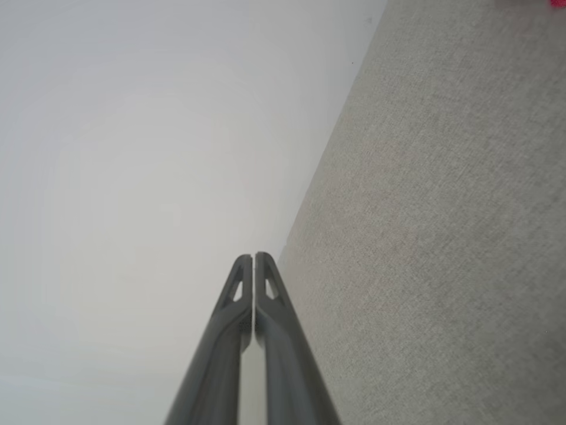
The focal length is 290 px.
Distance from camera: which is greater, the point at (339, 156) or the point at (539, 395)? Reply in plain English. Looks like the point at (339, 156).
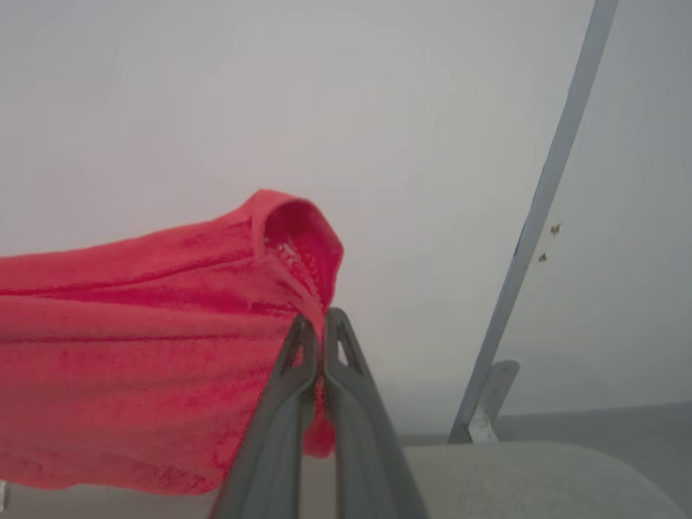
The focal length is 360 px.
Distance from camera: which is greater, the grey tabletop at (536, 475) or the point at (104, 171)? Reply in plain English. Looks like the grey tabletop at (536, 475).
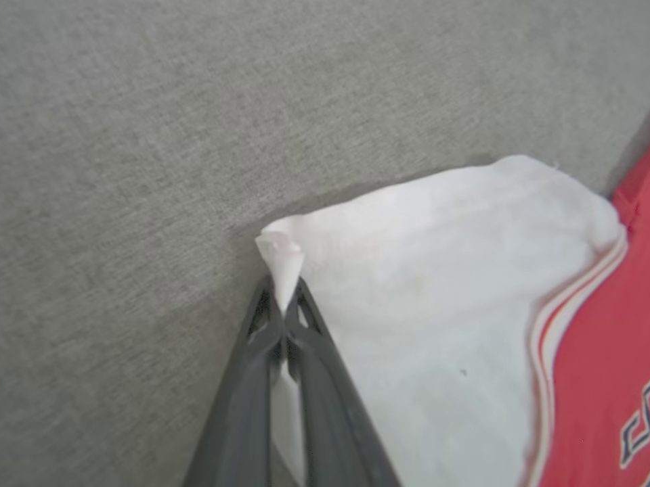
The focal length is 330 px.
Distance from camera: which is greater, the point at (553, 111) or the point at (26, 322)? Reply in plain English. Looks like the point at (553, 111).
